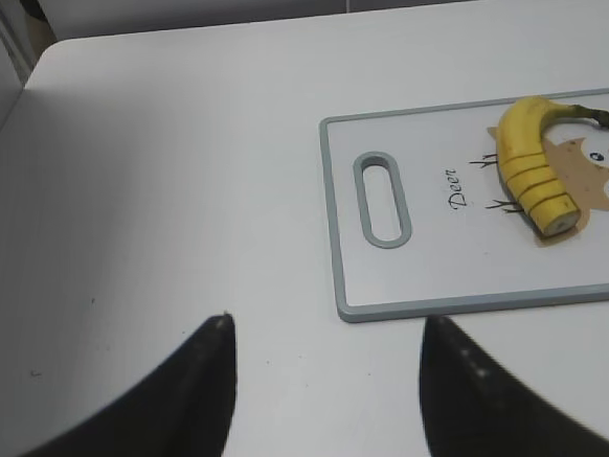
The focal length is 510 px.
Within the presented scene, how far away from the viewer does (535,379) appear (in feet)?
1.111

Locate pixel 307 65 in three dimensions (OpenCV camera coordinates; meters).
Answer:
(0.003, -0.186, 0.581)

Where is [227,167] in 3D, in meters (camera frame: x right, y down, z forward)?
(-0.073, -0.058, 0.488)

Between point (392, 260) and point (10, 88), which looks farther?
point (10, 88)

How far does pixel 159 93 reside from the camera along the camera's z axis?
57.2 centimetres

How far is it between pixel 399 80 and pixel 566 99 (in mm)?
166

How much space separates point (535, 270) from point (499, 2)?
1.311 feet

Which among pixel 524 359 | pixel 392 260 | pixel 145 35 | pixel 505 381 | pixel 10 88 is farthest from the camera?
pixel 145 35

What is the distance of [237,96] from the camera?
555 millimetres

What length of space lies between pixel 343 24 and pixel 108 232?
0.378 meters

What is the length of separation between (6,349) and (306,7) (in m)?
0.523

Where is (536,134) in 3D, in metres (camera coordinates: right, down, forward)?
(0.197, -0.080, 0.433)

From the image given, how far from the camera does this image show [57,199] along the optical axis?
18.99 inches

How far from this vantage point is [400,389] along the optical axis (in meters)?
0.342

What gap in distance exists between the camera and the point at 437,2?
0.673m

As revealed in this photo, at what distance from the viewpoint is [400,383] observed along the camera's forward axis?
0.344 metres

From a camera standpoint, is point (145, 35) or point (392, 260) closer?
point (392, 260)

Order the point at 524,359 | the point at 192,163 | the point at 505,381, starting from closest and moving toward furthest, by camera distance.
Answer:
the point at 505,381 < the point at 524,359 < the point at 192,163

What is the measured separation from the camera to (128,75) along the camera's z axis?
1.960ft

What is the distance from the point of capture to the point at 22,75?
2.174ft

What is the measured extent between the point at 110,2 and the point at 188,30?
0.353 feet

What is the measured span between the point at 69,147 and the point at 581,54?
1.784ft
